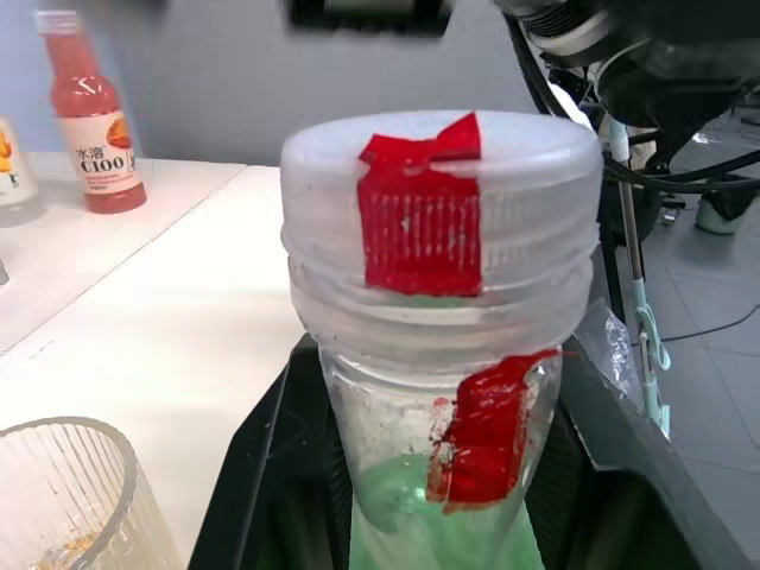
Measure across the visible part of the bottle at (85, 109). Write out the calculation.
Real span ≈ 5.9 cm
Edge pixels: (60, 119), (117, 99)
Apparent span = √((117 − 60)² + (119 − 99)²) = 60 px
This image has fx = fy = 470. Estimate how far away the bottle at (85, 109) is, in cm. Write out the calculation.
Distance = focal length × real span ÷ apparent span = 470 × 5.9 ÷ 60 = 46.2 cm
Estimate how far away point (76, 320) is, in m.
0.36
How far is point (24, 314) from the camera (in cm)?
36.3
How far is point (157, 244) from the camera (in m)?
0.46
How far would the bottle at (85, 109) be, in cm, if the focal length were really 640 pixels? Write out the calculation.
Distance = focal length × real span ÷ apparent span = 640 × 5.9 ÷ 60 = 62.9 cm
